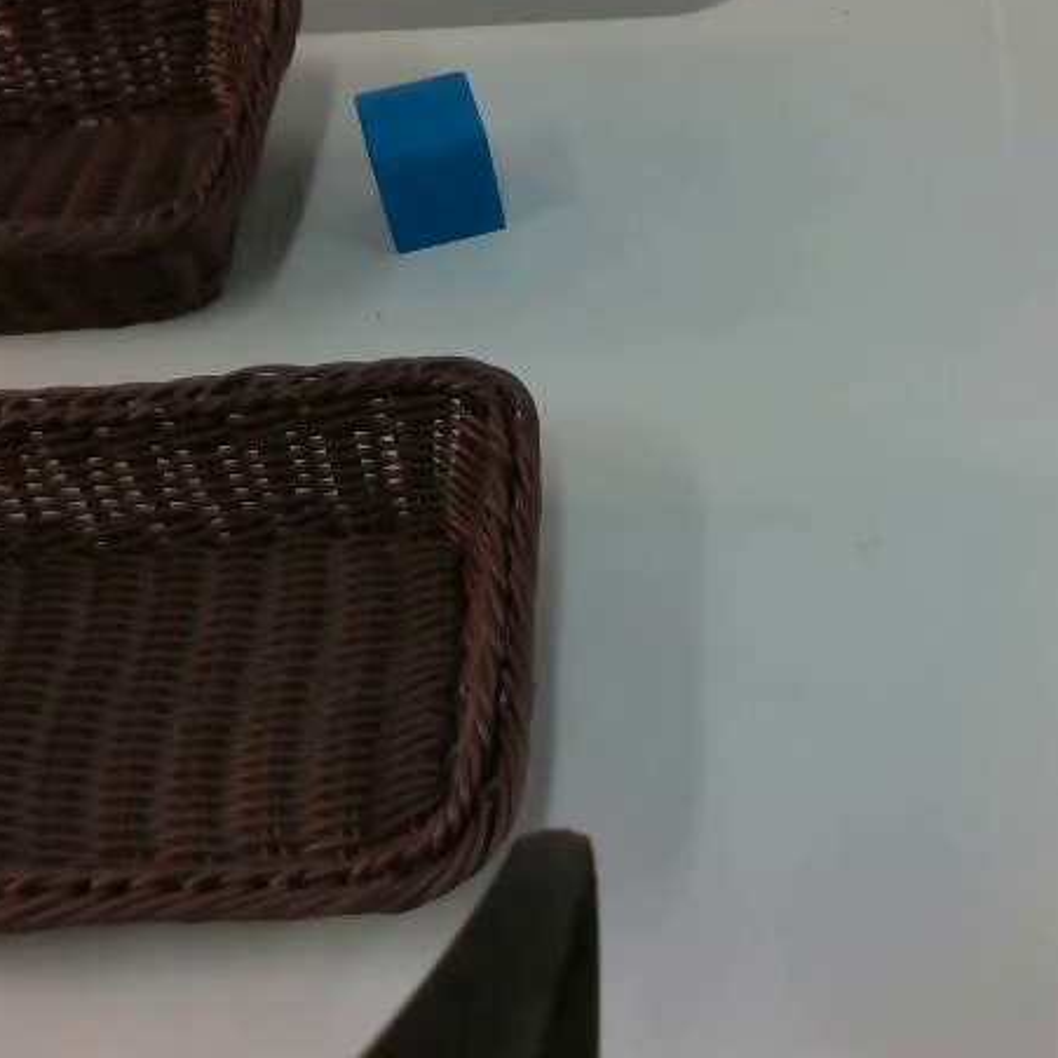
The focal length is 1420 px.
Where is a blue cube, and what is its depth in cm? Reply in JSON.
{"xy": [423, 130], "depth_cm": 59.0}
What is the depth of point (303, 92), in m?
0.710
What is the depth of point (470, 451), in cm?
47.4
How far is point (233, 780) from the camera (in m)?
0.446
